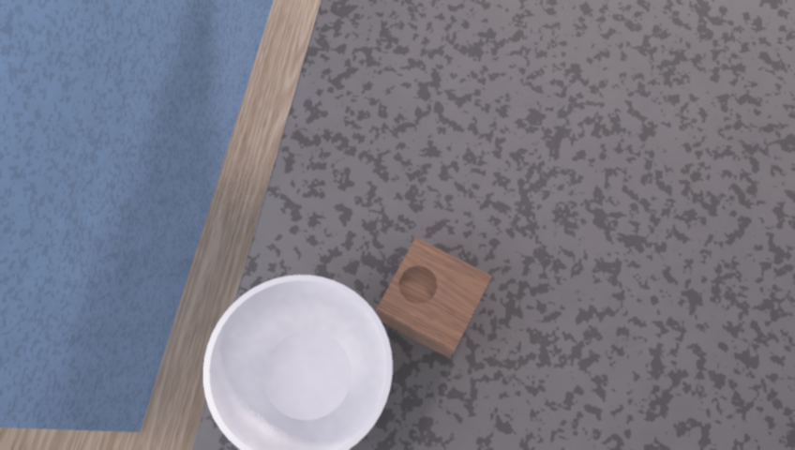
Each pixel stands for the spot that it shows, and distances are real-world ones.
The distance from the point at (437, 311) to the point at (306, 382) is 6 inches.
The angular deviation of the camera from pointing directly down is 17 deg.
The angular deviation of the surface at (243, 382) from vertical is 40 deg.
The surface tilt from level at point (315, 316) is 47 deg.
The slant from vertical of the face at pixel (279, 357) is 90 deg.
